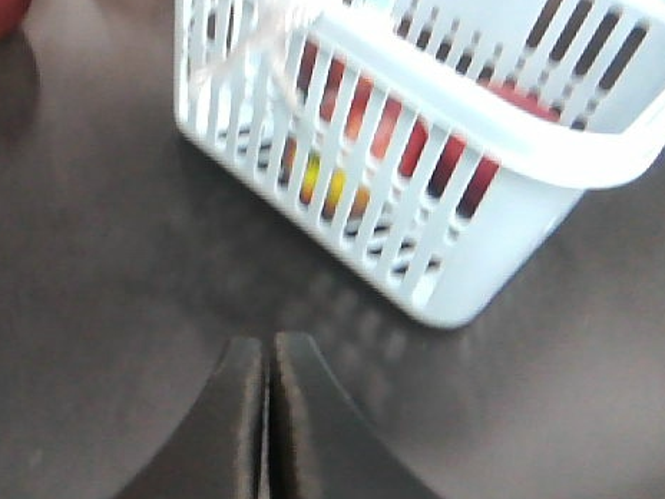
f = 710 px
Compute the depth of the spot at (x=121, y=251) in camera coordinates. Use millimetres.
374

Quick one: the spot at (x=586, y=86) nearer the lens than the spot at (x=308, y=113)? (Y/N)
N

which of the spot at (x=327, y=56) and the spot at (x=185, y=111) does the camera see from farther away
spot at (x=185, y=111)

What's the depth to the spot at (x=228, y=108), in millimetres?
407

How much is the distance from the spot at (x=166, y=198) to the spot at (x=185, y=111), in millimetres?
55

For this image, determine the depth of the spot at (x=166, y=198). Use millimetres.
408

